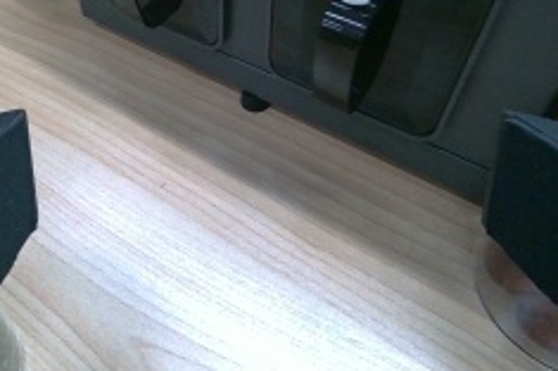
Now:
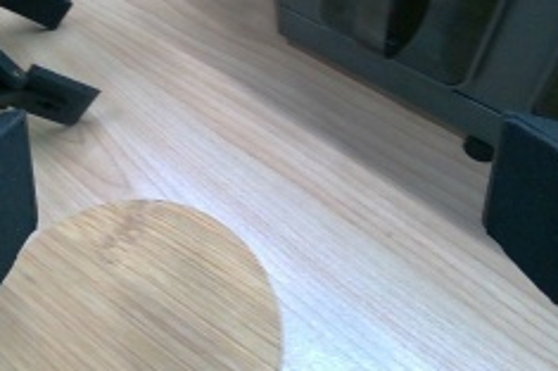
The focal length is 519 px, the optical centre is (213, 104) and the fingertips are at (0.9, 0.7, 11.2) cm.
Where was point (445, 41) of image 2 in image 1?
[198, 6]
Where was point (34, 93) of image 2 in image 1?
out of view
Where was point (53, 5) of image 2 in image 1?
out of view
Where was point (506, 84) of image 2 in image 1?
[249, 39]
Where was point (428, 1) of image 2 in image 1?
out of view
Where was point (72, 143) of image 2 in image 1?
out of view
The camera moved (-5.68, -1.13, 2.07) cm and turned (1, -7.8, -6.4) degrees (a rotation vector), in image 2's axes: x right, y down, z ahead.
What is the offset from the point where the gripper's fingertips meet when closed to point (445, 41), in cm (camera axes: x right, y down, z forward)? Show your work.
Match in image 1: (198, 6)
Lens distortion: small
With the camera's turn undone = (198, 6) rotated by (-1, 7.8, 6.4) degrees = (279, 18)
Disparity in x = 279 − 445 = -166 px
Pixels from centre = 279 − 213 = 66 px
Depth = (focal length × move right − pixels from centre × move ahead) / disparity = (519 × (-5.68) − 66 × 2.07) / (-166) = (-2947.92 − 136.62) / (-166) = -3084.54 / (-166) = 18.6 cm
Right of the camera = (x − centre x) × depth / focal length = (445 − 213) × 18.6 / 519 = 8.3 cm
Down from the camera = (y − centre y) × depth / focal length = (41 − 104) × 18.6 / 519 = -2.3 cm
From the fingertips = (right, down, depth) − fingertips = (8.3, -2.3, 18.6) − (0.9, 0.7, 11.2) = (7.4, -3.0, 7.4) cm
Is that point where the fingertips would close? no
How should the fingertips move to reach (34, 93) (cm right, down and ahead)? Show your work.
Match in image 1: out of view, so can't triangulate
Estimated depth ≈ 20.0 cm
Right of the camera = (x − centre x) × depth / focal length = (34 − 213) × 20.0 / 519 = -6.9 cm
Down from the camera = (y − centre y) × depth / focal length = (93 − 104) × 20.0 / 519 = -0.4 cm
From the fingertips = (right, down, depth) − fingertips = (-6.9, -0.4, 20.0) − (0.9, 0.7, 11.2) = (-7.8, -1.1, 8.8) cm
Is that point where the fingertips would close? no
